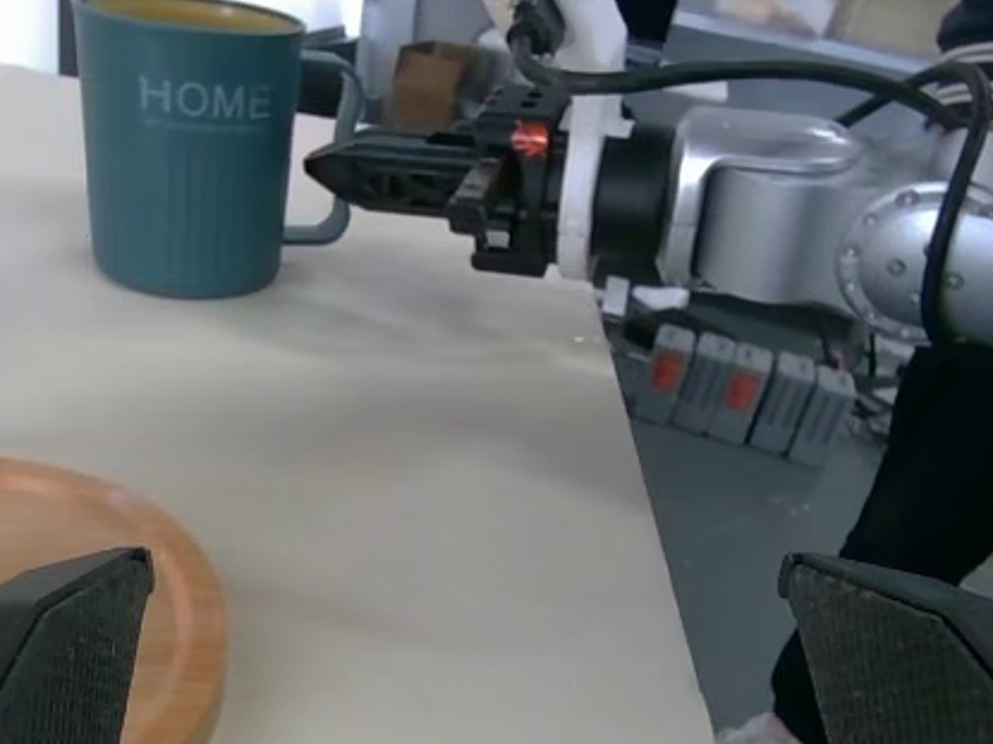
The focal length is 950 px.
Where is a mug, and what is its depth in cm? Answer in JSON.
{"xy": [190, 144], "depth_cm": 33.8}
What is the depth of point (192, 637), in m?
0.205
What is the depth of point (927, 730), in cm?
7.7
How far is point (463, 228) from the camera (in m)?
0.333
